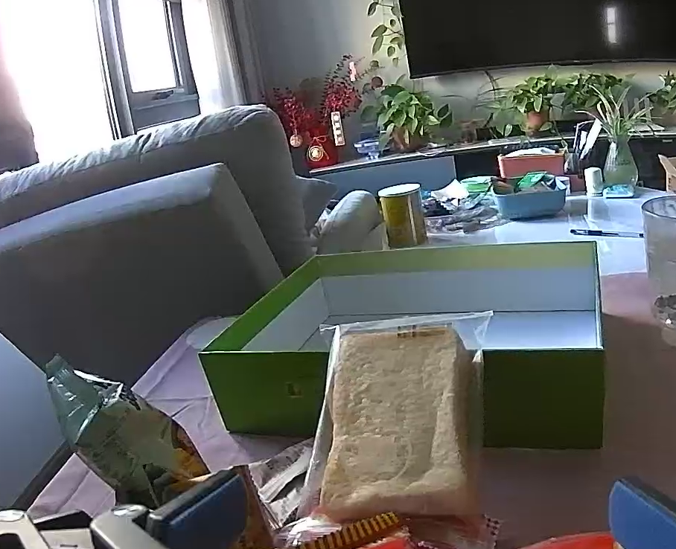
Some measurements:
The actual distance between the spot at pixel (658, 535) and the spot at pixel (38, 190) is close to 88.1 cm.
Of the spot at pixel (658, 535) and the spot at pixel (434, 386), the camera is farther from the spot at pixel (434, 386).
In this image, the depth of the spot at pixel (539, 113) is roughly 231.4 cm.
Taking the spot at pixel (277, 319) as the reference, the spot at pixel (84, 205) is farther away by 22.9 cm.
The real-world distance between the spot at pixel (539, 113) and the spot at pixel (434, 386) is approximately 235.0 cm.
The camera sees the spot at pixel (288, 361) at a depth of 35.6 cm.
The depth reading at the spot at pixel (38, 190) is 76.3 cm.
